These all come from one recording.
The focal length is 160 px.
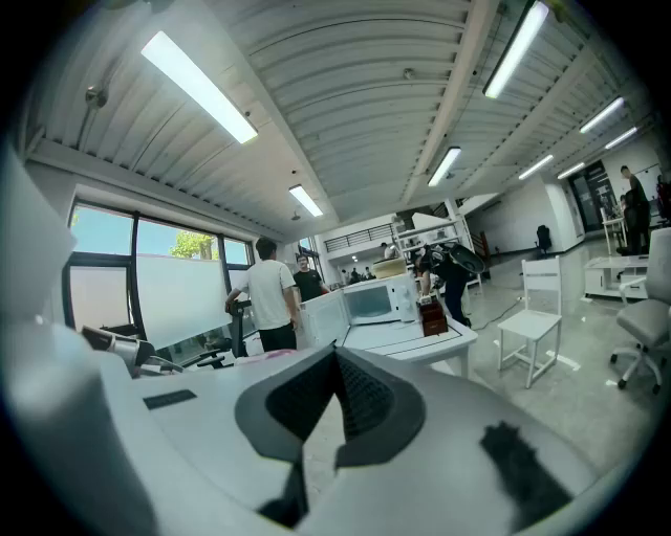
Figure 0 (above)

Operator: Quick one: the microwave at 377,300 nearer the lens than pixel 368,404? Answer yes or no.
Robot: No
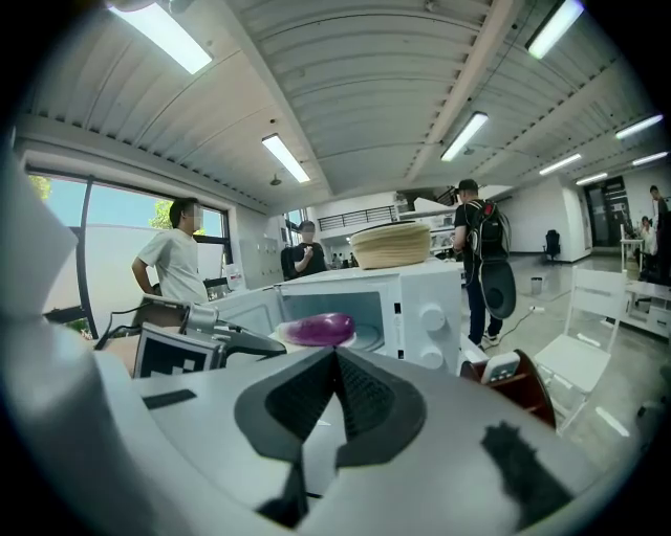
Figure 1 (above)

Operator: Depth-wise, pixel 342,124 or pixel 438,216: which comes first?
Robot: Pixel 342,124 is closer.
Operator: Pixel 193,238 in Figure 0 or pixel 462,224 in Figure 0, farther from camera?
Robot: Pixel 462,224 in Figure 0 is further away.
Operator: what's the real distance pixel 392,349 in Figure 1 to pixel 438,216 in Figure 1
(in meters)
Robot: About 4.08 metres, straight-line.
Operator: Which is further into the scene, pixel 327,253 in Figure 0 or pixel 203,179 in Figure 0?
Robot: Pixel 327,253 in Figure 0, I'd say.
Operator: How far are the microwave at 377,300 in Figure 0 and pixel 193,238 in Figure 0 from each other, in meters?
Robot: They're about 3.42 metres apart.
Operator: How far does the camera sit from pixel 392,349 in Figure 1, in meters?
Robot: It's roughly 0.29 metres from the lens.
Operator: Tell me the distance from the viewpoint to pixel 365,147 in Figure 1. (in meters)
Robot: The depth is 2.17 metres.
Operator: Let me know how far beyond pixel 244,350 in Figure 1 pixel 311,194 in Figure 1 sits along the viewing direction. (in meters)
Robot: 3.47 metres.
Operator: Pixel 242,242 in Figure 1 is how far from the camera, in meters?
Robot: 2.90 metres from the camera.
